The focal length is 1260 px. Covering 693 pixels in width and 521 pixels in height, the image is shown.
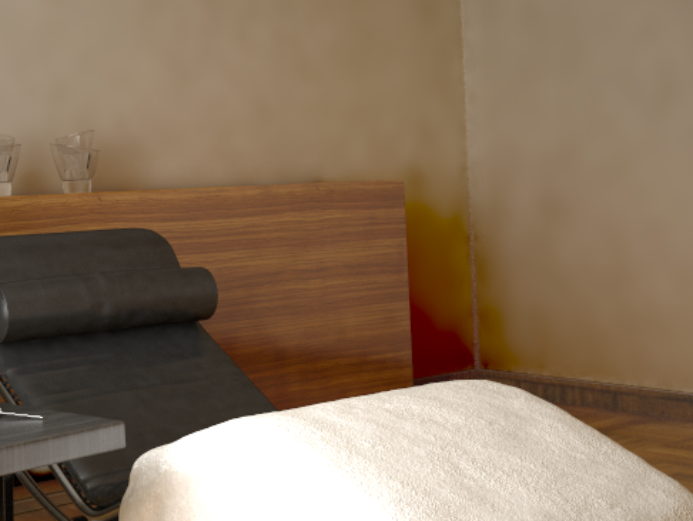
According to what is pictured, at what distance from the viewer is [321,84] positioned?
4.79 metres

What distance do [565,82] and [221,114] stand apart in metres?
1.36

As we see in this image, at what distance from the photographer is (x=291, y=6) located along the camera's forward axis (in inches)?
185

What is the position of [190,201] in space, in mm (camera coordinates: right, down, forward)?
(-485, -181, 3880)

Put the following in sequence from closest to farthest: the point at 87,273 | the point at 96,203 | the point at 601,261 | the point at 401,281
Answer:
the point at 87,273 → the point at 96,203 → the point at 401,281 → the point at 601,261

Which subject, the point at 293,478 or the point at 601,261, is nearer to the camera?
the point at 293,478

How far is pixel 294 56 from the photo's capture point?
185 inches

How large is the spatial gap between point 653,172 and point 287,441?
300 cm

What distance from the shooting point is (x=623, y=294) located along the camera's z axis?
4.78 meters

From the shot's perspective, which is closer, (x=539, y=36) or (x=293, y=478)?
(x=293, y=478)

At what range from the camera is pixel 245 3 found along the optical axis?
4.55 meters

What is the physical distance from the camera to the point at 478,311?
534 centimetres

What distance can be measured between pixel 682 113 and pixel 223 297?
1.78 meters

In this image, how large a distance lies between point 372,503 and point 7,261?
1365 mm

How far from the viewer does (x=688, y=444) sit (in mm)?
4195

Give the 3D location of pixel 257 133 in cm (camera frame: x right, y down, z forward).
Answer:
(-33, -47, 459)

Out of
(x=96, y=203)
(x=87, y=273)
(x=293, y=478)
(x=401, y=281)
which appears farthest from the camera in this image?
(x=401, y=281)

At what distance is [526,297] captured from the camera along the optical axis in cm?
513

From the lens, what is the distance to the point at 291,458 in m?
1.91

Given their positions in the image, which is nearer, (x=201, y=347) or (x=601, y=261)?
(x=201, y=347)

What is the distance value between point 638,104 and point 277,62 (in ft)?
4.34

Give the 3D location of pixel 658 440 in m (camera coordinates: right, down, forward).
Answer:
(1.02, 0.59, 4.28)

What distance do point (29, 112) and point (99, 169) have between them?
1.03 ft
